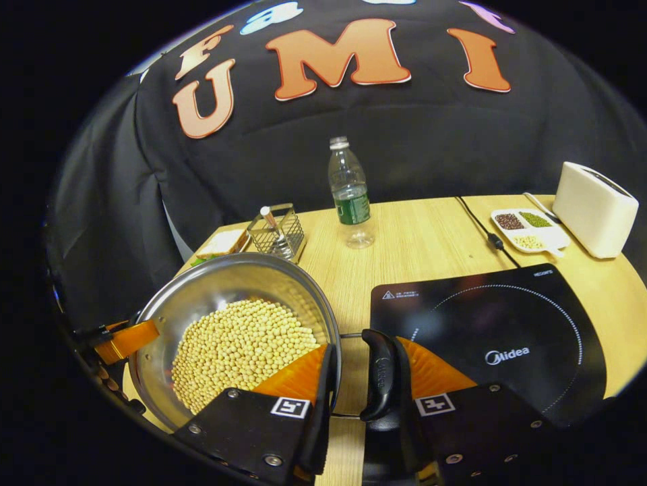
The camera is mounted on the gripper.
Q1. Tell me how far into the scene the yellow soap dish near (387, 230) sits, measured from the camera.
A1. No yellow soap dish visible

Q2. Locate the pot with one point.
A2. (223, 283)

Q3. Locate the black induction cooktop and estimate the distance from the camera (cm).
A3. (499, 325), 14.6 cm

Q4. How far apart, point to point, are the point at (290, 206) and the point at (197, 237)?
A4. Approximately 65.8 cm

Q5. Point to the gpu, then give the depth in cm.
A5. Not found

